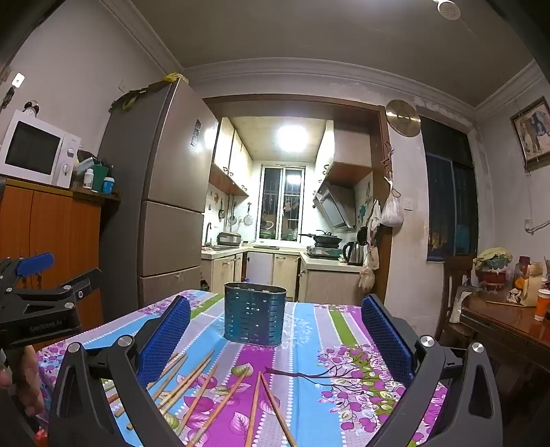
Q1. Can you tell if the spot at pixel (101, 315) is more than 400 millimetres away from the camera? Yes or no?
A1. Yes.

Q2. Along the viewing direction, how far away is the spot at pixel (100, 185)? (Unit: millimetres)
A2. 719 millimetres.

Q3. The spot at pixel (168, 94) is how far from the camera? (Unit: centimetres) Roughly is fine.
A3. 83 centimetres.

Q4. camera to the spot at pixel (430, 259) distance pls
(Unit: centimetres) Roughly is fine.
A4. 132 centimetres.

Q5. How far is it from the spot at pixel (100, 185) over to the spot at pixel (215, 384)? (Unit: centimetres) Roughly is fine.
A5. 96 centimetres.

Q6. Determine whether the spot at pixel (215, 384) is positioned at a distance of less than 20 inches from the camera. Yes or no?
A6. Yes.

